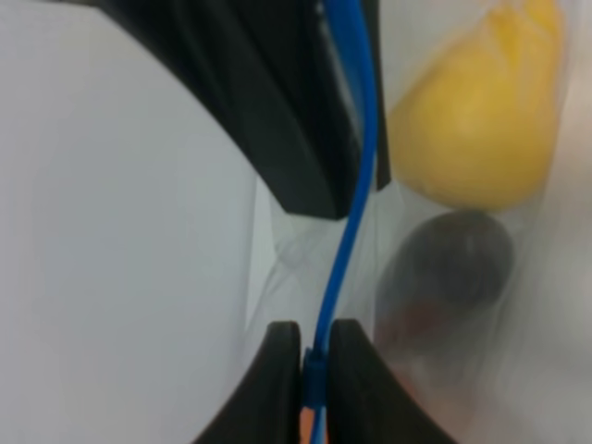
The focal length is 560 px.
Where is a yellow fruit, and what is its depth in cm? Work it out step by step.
Position in the image: (482, 119)
Edge pixels: (468, 207), (479, 21)
Apparent size = sqrt((479 - 468)^2 + (207 - 21)^2) = 186 px
Physical size ≈ 7.1 cm
Distance from the camera = focal length * physical size / apparent size = 560 * 7.1 / 186 = 21.4 cm
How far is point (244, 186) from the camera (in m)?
0.504
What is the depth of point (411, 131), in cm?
22.2
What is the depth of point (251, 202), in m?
0.509
